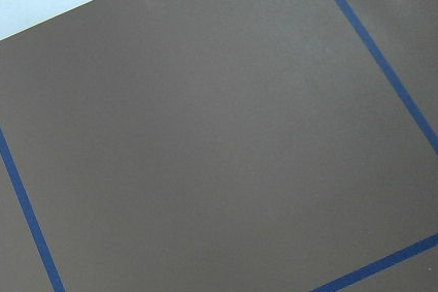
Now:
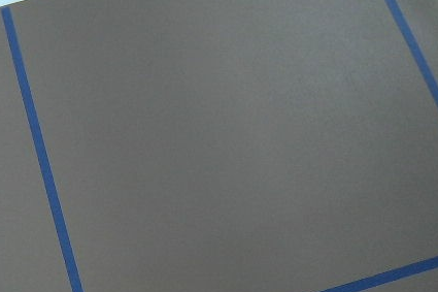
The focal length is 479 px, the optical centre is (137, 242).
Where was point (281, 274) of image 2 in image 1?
[269, 280]
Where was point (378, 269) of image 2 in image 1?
[363, 263]
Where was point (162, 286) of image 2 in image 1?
out of view
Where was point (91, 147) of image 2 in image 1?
[68, 180]
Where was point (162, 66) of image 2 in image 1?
[127, 93]
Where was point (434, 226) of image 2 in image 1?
[411, 213]
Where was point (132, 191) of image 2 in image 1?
[113, 218]
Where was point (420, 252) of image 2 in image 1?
[402, 240]
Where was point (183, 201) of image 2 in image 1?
[164, 221]
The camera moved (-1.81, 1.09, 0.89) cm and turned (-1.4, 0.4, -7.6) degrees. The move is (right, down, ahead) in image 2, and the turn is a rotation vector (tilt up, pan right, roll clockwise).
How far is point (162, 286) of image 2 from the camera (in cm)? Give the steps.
In image 1: out of view, so can't triangulate
Depth ≈ 45.6 cm
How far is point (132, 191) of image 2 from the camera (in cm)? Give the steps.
In image 1: (113, 218)
Lens distortion: small
Corrected for the turn = (113, 218) rotated by (1.4, -0.4, 7.6) degrees = (114, 203)
Parallax in x = 114 − 132 = -18 px
Pixels from centre = 114 − 137 = -23 px
Depth = (focal length × move right − pixels from centre × move ahead) / parallax = (479 × (-1.81) − (-23) × 0.89) / (-18) = (-866.99 − (-20.47)) / (-18) = -846.52 / (-18) = 47.0 cm
